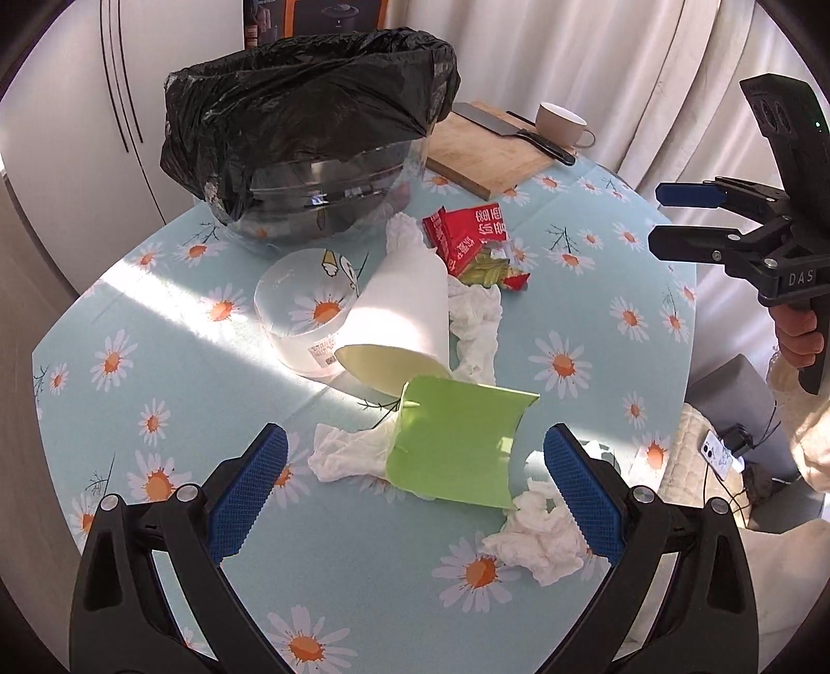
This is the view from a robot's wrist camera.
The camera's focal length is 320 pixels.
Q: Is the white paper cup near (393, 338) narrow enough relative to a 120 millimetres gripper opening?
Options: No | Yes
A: Yes
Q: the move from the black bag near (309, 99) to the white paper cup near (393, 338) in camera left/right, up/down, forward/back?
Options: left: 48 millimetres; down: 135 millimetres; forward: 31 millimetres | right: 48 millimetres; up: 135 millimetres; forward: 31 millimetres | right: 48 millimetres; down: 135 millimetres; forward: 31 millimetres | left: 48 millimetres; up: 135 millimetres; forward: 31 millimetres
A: right: 48 millimetres; down: 135 millimetres; forward: 31 millimetres
